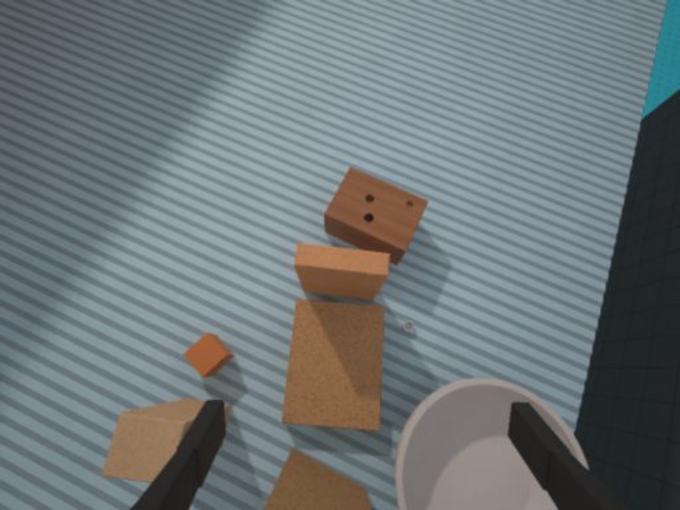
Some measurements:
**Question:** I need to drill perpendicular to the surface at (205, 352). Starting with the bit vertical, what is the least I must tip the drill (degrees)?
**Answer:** 0

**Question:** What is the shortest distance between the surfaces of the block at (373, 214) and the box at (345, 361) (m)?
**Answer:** 0.04

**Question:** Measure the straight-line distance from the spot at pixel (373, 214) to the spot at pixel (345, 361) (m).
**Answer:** 0.12

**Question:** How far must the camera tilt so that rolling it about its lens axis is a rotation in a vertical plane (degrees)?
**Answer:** 72

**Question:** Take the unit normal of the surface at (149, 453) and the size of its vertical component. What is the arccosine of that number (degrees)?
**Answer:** 0

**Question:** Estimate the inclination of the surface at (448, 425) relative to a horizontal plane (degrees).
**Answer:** 0

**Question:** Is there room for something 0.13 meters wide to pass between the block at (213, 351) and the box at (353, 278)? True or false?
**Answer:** False

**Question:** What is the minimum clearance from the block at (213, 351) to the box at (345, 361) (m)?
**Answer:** 0.05

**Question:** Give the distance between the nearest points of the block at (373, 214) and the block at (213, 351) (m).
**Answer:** 0.13

